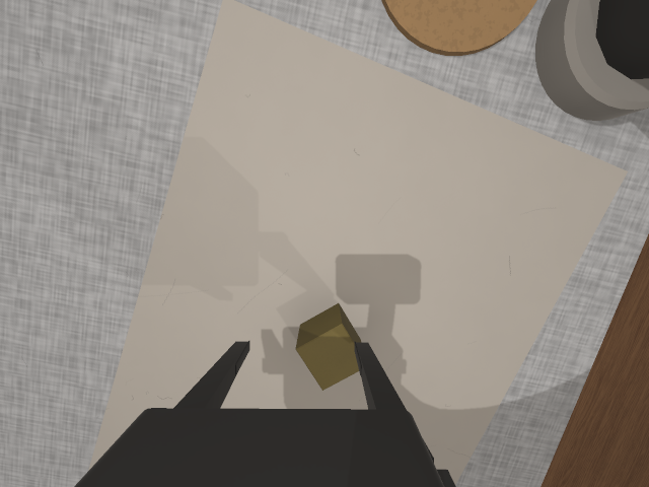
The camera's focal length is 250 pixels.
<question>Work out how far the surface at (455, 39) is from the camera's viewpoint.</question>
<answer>That's 14.6 centimeters.</answer>
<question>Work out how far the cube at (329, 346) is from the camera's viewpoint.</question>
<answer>That's 14.4 centimeters.</answer>
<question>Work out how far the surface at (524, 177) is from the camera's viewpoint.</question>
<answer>That's 16.2 centimeters.</answer>
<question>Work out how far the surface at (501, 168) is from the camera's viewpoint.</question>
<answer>That's 16.1 centimeters.</answer>
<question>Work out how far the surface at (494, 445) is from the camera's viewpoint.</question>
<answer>That's 19.4 centimeters.</answer>
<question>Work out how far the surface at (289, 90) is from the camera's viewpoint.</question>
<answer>That's 15.3 centimeters.</answer>
